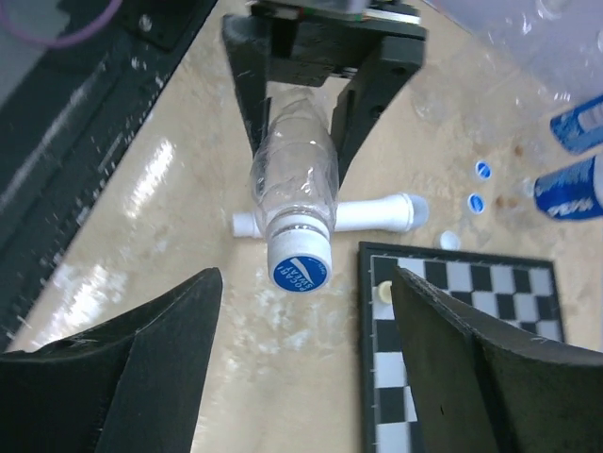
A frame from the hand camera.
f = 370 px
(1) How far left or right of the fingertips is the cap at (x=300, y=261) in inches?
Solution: 0.1 in left
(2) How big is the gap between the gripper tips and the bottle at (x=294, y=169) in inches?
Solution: Roughly 2.7 in
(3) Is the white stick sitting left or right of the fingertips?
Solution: Right
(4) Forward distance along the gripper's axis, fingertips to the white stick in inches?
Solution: Roughly 8.2 in
